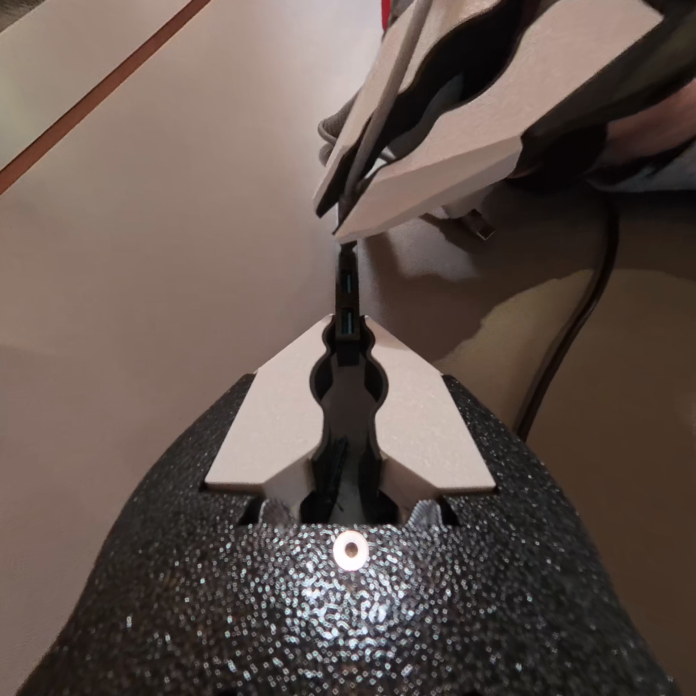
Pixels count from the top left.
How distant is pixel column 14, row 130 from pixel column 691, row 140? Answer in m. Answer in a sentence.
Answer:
Measured in 3D, the distance from pixel column 691, row 140 to pixel column 14, row 130 is 0.439 meters.
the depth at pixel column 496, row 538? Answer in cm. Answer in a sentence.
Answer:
In camera coordinates, pixel column 496, row 538 has a depth of 5.5 centimeters.
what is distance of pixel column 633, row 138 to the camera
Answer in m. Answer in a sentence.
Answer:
The estimated depth of pixel column 633, row 138 from the camera is 0.125 meters.
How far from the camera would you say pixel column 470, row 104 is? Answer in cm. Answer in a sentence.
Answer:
Pixel column 470, row 104 appears at a camera distance of 8.9 centimeters.
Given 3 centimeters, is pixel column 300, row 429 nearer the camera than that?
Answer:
no
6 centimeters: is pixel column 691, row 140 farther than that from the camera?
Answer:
yes
